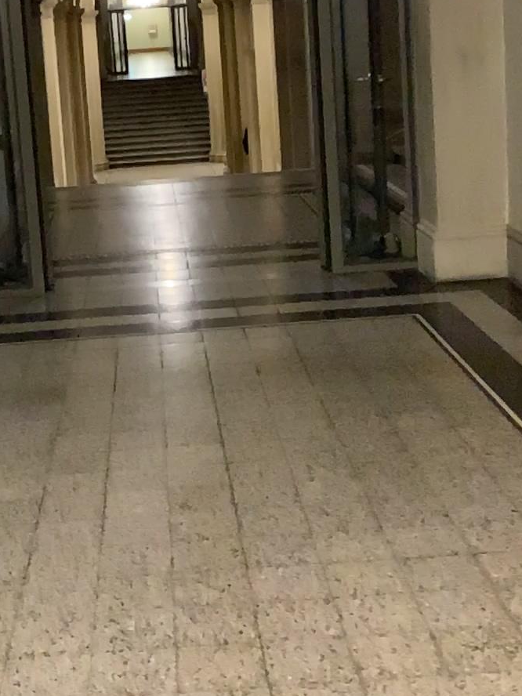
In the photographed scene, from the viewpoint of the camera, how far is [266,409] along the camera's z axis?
15.6 ft

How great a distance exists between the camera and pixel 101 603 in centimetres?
329

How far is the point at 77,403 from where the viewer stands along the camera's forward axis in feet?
16.1

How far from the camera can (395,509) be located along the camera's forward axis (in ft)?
12.5

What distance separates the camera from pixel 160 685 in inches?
115

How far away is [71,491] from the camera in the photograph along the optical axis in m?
4.03

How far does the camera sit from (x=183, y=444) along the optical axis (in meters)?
4.42
